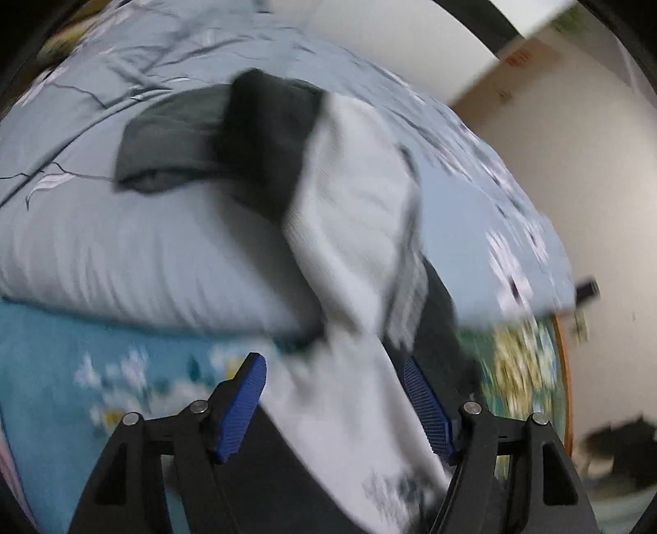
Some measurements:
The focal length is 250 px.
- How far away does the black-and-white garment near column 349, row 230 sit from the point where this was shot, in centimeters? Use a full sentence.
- Measured from the camera, the black-and-white garment near column 349, row 230 is 19.9 cm away.
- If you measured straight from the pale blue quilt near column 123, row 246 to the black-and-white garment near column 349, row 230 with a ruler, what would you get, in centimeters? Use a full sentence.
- The actual distance between the pale blue quilt near column 123, row 246 and the black-and-white garment near column 349, row 230 is close to 18.8 cm.
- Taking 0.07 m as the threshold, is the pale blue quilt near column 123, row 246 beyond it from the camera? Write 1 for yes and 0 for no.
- 1
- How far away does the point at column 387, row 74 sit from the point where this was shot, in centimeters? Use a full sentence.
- From the viewpoint of this photo, the point at column 387, row 74 is 67.5 cm away.
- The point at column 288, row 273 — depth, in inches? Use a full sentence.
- The range from the camera to the point at column 288, row 273 is 8.4 in.
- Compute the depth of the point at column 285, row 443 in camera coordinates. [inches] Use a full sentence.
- The point at column 285, row 443 appears at a camera distance of 6.3 in.
